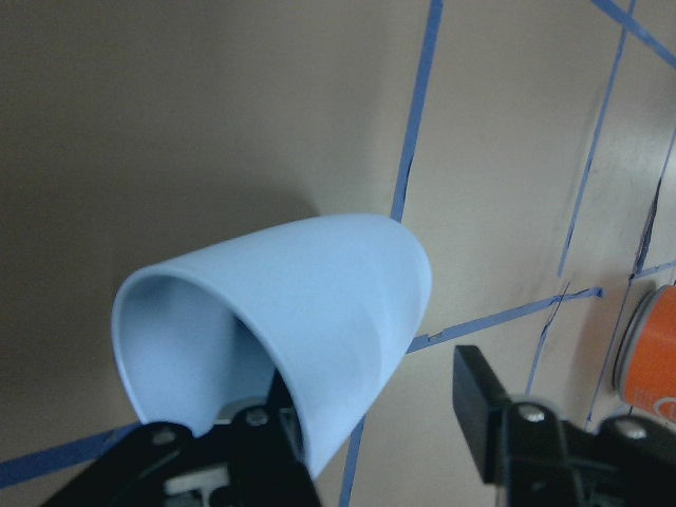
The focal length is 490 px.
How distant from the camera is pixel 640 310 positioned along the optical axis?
26.12 inches

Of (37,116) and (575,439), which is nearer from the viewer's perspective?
(575,439)

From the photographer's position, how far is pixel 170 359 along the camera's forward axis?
0.165 m

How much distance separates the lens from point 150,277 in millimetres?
142

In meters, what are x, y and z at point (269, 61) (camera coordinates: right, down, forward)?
(-0.029, -0.072, 0.188)

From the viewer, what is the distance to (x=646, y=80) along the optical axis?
0.458 metres

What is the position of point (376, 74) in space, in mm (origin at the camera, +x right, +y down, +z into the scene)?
(14, -81, 226)

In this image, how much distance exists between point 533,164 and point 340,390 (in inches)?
10.84

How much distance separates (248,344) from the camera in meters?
0.192

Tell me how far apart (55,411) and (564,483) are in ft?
0.539

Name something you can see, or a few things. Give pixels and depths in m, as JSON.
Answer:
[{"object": "cup", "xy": [318, 306], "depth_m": 0.137}]

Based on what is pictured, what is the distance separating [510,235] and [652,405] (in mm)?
455

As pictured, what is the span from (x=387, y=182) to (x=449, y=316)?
0.401 feet

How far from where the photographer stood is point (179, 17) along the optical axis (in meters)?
0.161

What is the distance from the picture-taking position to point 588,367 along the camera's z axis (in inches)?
23.33

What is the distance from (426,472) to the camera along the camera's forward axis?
374mm

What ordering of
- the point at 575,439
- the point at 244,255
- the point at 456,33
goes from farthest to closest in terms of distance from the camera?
the point at 456,33
the point at 244,255
the point at 575,439

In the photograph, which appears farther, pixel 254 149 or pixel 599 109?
pixel 599 109
